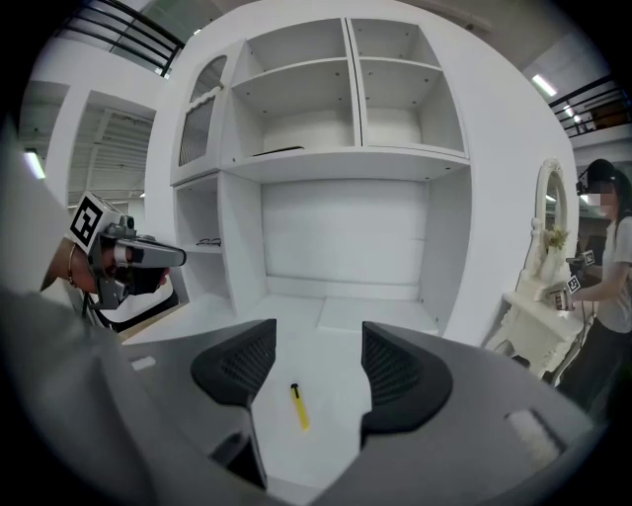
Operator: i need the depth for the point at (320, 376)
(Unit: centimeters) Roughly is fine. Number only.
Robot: 29
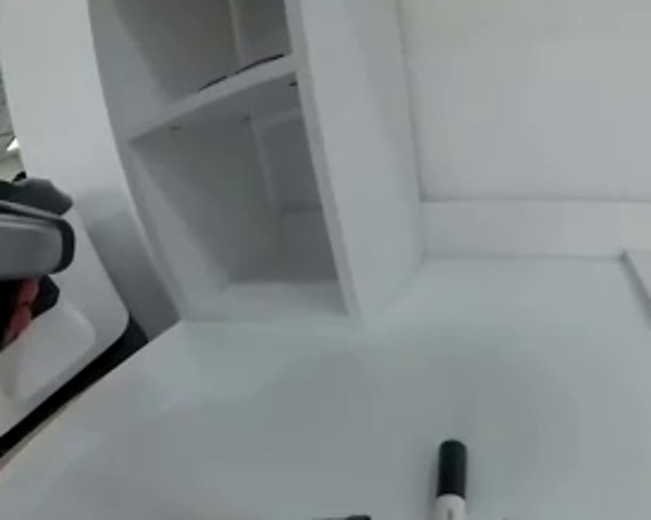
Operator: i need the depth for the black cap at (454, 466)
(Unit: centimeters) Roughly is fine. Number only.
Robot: 17
